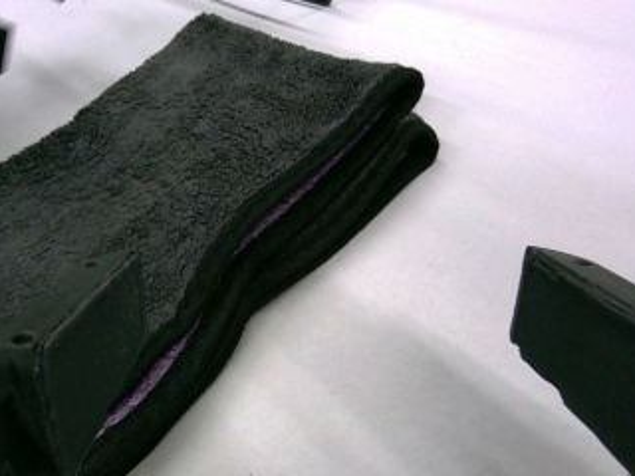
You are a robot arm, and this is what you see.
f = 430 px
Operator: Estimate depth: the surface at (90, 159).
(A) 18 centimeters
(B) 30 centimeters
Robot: A
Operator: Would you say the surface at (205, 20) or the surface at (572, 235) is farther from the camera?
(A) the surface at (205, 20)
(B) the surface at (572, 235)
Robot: A
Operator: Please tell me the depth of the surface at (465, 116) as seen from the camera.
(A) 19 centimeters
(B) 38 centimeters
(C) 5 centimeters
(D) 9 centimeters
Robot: A
